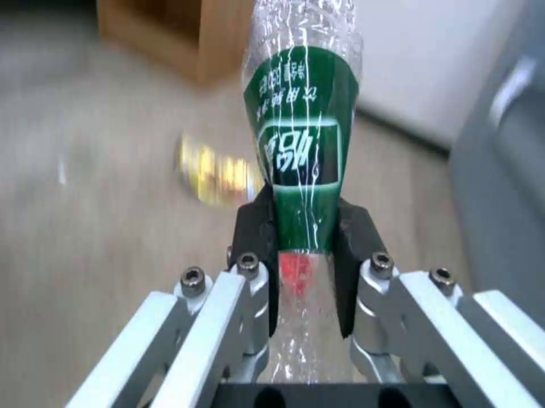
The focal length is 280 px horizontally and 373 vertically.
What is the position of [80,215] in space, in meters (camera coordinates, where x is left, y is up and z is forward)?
(0.315, -0.012, 0.449)

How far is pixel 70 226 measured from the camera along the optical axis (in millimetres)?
429

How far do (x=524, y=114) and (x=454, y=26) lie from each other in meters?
0.459

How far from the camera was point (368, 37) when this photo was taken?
3.245 feet

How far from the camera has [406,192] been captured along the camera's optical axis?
0.797 metres

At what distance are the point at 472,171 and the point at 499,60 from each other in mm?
339

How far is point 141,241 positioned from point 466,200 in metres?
0.764

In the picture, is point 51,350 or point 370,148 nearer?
point 51,350

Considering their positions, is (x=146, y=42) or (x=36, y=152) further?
(x=146, y=42)

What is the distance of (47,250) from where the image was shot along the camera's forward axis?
39.2 cm

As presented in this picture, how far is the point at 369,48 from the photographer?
99.9cm

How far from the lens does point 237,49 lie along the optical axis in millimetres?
1017

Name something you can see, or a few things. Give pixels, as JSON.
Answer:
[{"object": "green label", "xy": [301, 142]}]

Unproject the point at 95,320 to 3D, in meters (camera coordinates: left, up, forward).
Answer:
(0.224, -0.109, 0.347)

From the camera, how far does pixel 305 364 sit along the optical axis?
0.381 metres

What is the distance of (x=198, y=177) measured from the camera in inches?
22.19

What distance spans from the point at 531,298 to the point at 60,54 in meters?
1.162

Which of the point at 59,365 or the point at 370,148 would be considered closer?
the point at 59,365
